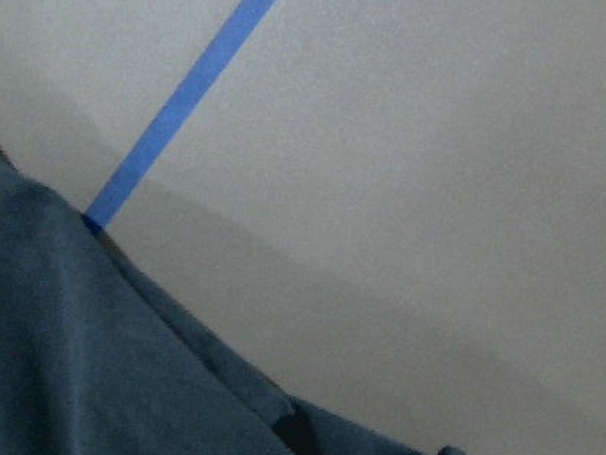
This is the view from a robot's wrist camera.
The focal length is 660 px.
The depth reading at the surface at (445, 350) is 213 mm.
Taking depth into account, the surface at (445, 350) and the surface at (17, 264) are 149 mm apart.
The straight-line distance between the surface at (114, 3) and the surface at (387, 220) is 131 mm.
